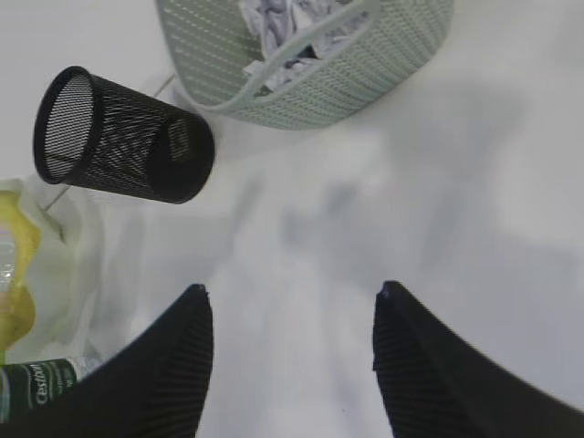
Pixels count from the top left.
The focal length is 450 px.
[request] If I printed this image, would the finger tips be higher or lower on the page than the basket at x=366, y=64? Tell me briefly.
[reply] The finger tips are lower in the image.
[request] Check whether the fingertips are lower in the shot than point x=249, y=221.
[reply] Yes.
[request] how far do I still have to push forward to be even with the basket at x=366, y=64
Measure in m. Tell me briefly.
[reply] Around 0.133 metres to go.
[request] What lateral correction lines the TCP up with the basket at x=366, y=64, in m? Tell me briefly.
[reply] 0.041 metres to the right, more or less.
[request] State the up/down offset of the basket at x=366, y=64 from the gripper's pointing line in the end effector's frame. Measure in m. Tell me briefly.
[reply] 0.043 metres up relative to the gripper axis.
